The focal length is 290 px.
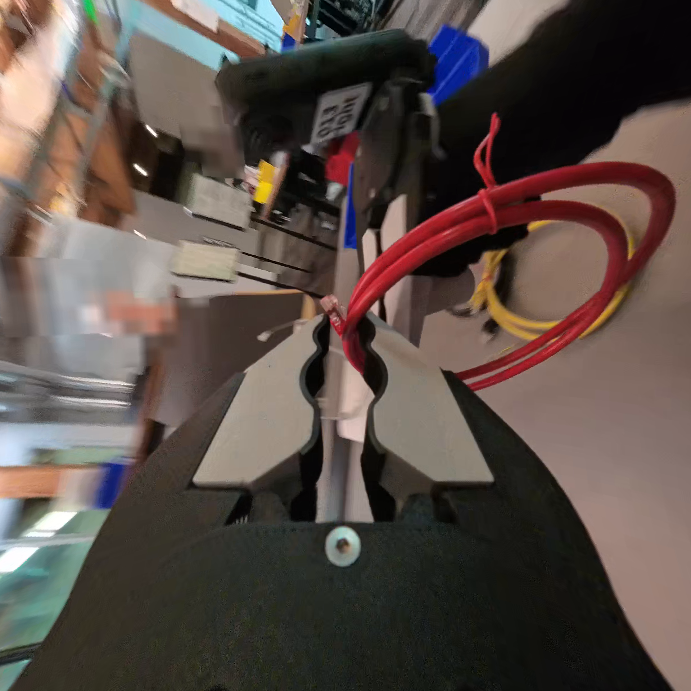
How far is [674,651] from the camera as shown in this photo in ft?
0.670

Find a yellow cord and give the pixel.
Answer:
(523, 321)

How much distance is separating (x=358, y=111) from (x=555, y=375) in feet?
0.990

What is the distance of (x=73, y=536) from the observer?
3.019 meters

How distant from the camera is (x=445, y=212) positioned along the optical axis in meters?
0.091

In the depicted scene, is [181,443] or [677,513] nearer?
[181,443]

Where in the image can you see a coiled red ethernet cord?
(560, 179)

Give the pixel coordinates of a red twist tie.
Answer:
(488, 209)

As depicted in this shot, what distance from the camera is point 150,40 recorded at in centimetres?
469.4

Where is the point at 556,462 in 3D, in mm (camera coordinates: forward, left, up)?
(287, -209, -116)

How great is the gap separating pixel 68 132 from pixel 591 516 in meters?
6.069

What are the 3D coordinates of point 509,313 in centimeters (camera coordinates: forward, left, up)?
(34.0, -19.2, 3.8)

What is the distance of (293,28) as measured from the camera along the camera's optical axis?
2.733m

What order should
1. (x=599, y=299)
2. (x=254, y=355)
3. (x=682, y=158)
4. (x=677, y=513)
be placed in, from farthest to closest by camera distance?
(x=254, y=355) > (x=682, y=158) > (x=677, y=513) > (x=599, y=299)

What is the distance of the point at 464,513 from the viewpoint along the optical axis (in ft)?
0.188

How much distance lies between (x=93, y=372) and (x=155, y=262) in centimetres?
172.6

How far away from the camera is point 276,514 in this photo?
0.185ft

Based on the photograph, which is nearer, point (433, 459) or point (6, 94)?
point (433, 459)

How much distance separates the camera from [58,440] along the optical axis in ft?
10.090

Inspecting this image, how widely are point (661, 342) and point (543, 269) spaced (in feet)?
0.428
